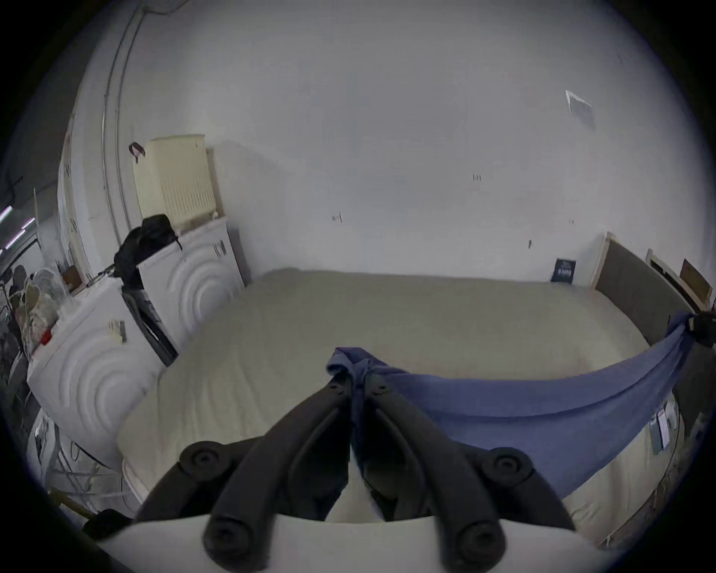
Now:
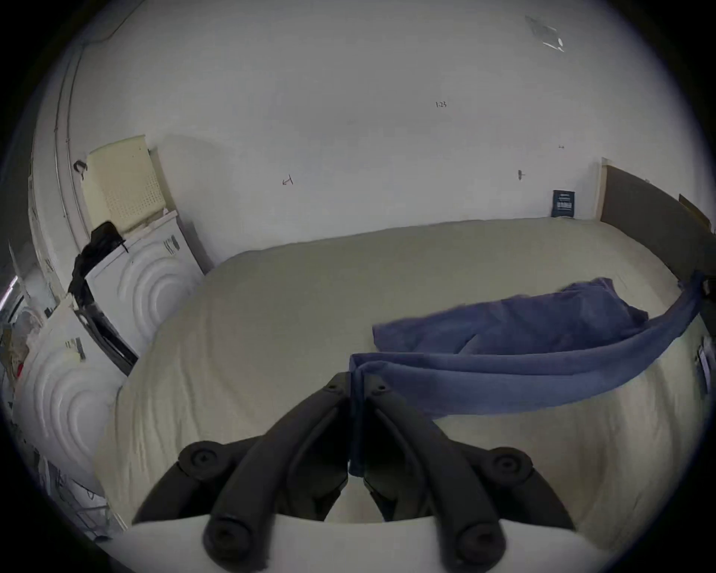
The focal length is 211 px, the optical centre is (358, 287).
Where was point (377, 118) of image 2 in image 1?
[423, 182]
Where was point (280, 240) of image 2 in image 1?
[320, 265]
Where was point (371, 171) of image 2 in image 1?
[408, 226]
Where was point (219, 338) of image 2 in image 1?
[277, 347]
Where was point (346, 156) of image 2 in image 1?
[391, 209]
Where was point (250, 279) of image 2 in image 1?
[297, 299]
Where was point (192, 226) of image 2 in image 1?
[237, 233]
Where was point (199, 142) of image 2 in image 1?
[260, 161]
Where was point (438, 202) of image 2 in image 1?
[457, 259]
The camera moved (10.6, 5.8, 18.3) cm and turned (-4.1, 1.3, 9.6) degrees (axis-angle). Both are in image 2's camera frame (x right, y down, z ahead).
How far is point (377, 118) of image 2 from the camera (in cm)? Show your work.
Match in image 1: (423, 182)
Lens distortion: too large to triangulate
Depth ≈ 58.8 cm
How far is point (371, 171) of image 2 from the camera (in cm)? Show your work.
Match in image 1: (408, 226)
Lens distortion: too large to triangulate
Depth ≈ 71.1 cm
